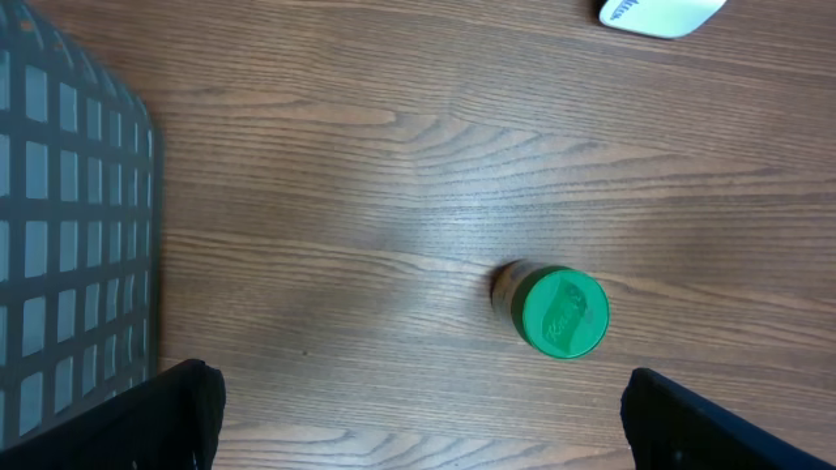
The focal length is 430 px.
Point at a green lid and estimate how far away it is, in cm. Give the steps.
Position in the image: (567, 306)
Edge pixels: (555, 357), (576, 272)
Size in the image = √((576 − 555)² + (357 − 272)²) = 88 px
Physical size ≈ 6.3 cm
Distance from the camera = focal length × physical size / size in the image = 430 × 6.3 / 88 = 30.8 cm
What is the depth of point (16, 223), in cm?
18.4
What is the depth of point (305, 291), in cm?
36.8
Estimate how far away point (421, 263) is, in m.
0.376
